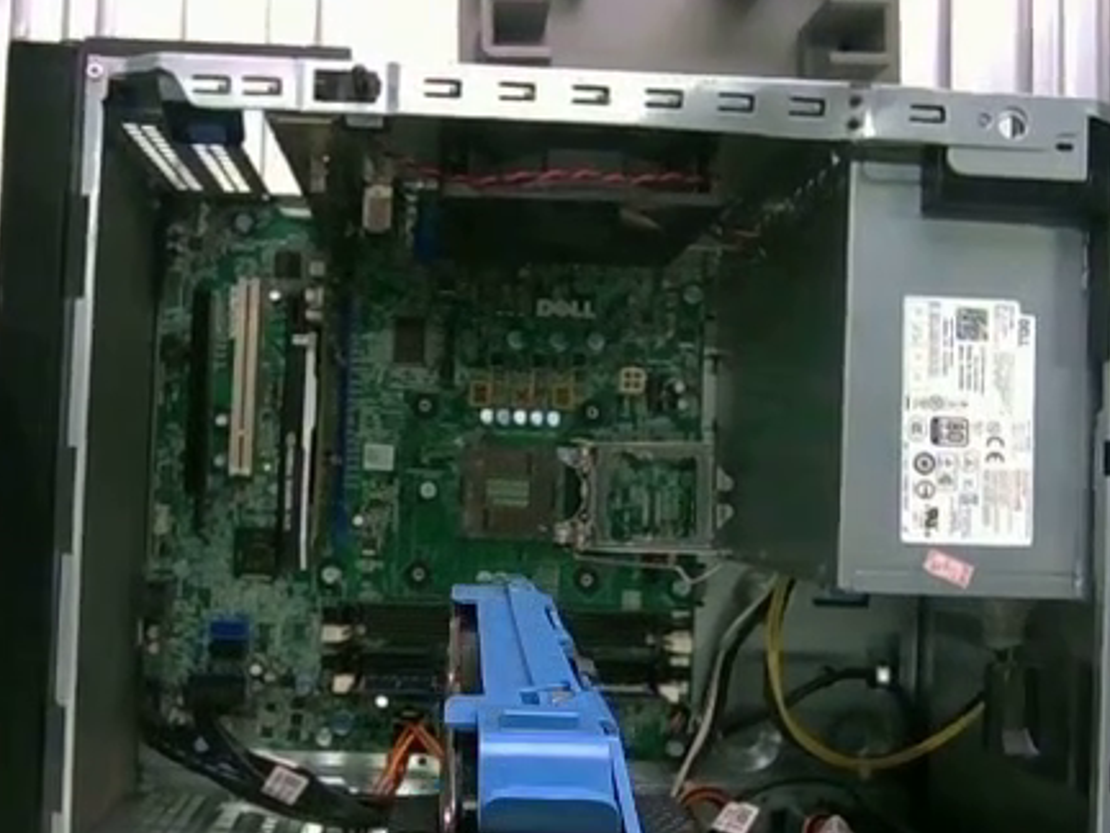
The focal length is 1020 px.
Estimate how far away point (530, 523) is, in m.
0.455
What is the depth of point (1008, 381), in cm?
32.1
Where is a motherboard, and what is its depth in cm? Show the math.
Pixel: (394, 420)
Edge pixels: (153, 461), (717, 490)
Apparent size = √((717 − 153)² + (490 − 461)²) = 565 px
Physical size ≈ 24.8 cm
Depth = focal length × physical size ÷ apparent size = 1020 × 24.8 ÷ 565 = 44.8 cm
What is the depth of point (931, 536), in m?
0.319
